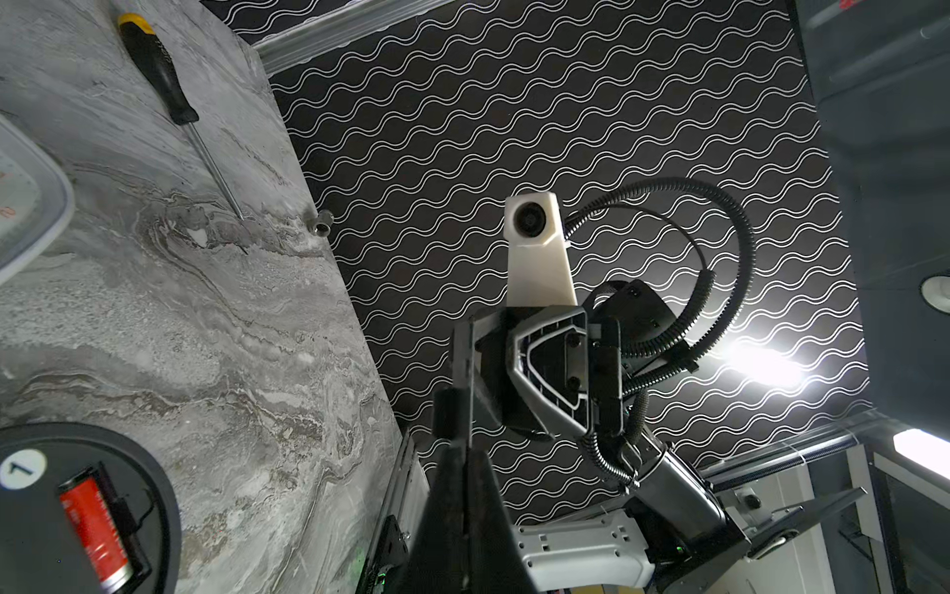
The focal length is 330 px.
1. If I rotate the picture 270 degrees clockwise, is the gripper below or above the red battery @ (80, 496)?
Above.
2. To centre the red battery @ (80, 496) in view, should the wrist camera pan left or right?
Left.
